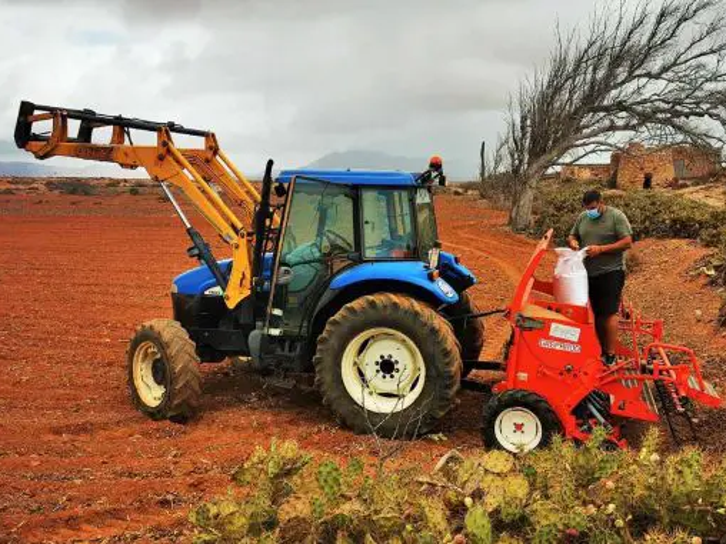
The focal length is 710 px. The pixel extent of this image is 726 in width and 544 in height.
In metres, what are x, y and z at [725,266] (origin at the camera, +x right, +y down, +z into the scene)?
(5.41, -0.09, 10.38)

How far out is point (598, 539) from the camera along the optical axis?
2751 mm

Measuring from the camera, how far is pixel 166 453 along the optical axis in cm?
557

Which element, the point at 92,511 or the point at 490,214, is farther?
the point at 490,214

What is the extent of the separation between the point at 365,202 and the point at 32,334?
18.8 ft

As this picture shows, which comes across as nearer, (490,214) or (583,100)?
(583,100)

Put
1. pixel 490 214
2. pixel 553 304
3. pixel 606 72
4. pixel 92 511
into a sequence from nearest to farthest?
1. pixel 92 511
2. pixel 553 304
3. pixel 606 72
4. pixel 490 214

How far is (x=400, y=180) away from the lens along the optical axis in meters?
5.98

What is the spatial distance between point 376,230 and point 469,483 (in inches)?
123

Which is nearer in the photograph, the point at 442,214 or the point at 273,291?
the point at 273,291

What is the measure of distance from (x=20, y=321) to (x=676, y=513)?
31.4 ft

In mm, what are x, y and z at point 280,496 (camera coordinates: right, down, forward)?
(-373, 1024, 3286)

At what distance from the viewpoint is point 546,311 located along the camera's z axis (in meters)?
5.41

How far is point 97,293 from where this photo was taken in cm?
1276

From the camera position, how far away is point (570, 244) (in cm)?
581

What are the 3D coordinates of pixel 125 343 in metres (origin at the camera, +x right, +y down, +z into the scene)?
(-3.00, 0.90, 9.21)

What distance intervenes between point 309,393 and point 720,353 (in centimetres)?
454

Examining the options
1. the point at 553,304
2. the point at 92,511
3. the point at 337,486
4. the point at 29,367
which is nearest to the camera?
the point at 337,486

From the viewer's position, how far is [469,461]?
3278 mm

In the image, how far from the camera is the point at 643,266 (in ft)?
46.0

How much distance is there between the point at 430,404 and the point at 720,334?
4.62m

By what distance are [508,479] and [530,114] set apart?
2063 cm

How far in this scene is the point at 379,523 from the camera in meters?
2.90
